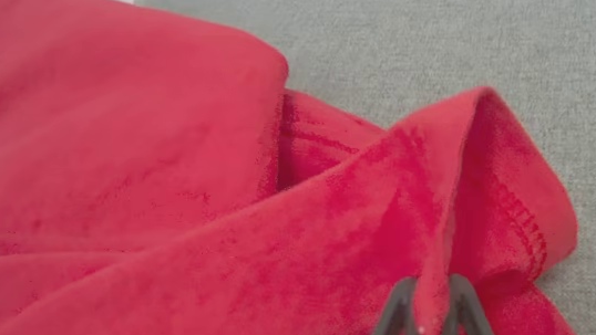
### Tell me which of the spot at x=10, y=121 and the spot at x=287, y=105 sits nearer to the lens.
spot at x=287, y=105

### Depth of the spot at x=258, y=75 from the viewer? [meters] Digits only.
0.187

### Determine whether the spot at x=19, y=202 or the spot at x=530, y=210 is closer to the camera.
spot at x=530, y=210

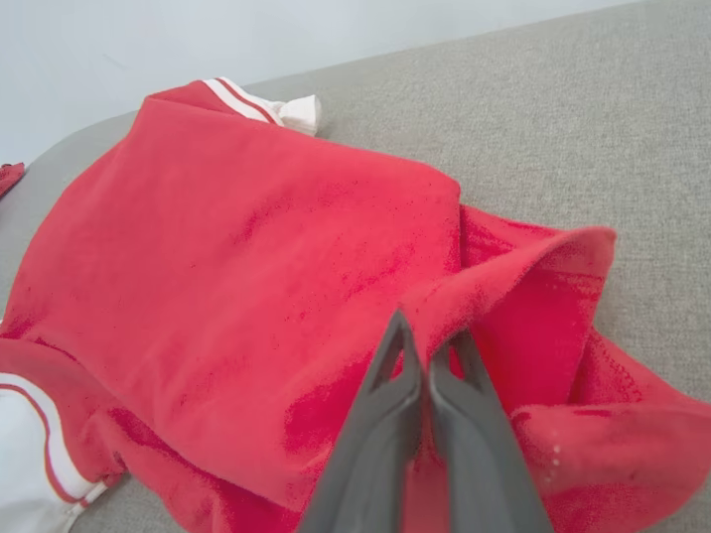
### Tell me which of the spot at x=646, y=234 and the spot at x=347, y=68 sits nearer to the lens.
spot at x=646, y=234

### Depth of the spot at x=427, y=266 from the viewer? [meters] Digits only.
0.194

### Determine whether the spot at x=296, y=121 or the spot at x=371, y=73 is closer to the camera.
spot at x=296, y=121

